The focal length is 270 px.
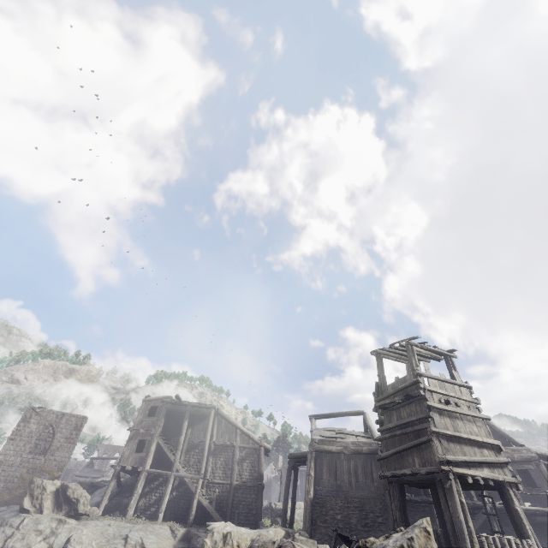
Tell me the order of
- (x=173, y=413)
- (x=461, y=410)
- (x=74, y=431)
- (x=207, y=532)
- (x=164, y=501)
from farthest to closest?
(x=74, y=431) → (x=173, y=413) → (x=164, y=501) → (x=461, y=410) → (x=207, y=532)

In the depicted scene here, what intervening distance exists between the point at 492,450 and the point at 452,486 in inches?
127

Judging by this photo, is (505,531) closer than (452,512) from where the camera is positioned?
No

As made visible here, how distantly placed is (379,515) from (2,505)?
3379cm

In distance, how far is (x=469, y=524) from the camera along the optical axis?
31.0 feet

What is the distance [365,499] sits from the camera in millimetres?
17656

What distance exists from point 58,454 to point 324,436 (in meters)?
29.0

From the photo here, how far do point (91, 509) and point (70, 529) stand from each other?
4146 mm

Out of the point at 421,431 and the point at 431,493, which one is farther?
the point at 431,493

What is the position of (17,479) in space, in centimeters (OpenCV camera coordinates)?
(-2523, 2017, 2695)

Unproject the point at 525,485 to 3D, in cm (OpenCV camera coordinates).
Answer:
(1690, 1419, 1842)

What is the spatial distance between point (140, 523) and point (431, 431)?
21.5 m

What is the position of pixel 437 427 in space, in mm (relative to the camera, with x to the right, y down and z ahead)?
(6868, 6438, 11477)

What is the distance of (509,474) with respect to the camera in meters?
11.2

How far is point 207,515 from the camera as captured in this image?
22828 millimetres

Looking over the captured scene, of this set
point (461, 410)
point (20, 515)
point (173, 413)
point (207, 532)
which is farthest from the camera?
point (173, 413)

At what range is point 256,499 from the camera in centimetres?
2373

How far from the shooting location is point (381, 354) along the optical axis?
53.0ft

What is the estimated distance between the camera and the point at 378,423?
14227 millimetres

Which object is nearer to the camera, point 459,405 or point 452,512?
point 452,512

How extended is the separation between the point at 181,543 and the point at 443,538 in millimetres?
17877

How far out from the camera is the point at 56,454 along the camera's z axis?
29.2 meters

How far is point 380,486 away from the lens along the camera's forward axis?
59.0ft
